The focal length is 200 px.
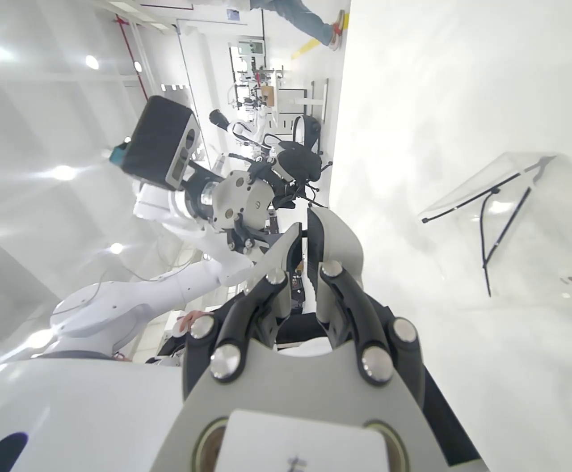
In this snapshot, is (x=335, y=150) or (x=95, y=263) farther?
(x=95, y=263)

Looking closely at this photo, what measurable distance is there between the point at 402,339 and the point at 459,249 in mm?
184

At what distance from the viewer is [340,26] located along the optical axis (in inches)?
76.34

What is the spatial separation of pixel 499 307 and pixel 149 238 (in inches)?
254.62

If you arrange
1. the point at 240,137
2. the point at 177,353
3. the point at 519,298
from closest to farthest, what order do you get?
the point at 519,298, the point at 177,353, the point at 240,137

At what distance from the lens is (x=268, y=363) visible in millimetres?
61

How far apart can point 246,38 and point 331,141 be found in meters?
4.926

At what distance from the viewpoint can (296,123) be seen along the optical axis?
2.834 metres

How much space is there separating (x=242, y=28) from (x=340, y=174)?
688.5 cm

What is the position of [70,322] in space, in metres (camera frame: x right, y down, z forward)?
(-0.422, 0.184, 0.360)

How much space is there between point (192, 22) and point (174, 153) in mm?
7379

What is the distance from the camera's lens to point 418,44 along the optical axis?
239 mm

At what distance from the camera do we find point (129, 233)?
459.4cm

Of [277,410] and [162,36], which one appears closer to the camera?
[277,410]

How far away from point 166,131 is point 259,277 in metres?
0.136

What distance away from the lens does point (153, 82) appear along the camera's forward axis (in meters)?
5.385

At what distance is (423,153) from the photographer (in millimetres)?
237

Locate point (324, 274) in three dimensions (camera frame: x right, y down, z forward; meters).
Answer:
(0.009, 0.023, 0.086)

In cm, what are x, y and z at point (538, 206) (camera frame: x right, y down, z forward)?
(16.6, -1.0, 14.1)

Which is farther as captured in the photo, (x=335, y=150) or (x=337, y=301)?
(x=335, y=150)

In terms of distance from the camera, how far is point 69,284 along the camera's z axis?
3.406 meters

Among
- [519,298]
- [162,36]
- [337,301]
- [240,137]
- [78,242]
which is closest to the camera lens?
[337,301]

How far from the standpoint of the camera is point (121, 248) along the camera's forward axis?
438.6 centimetres
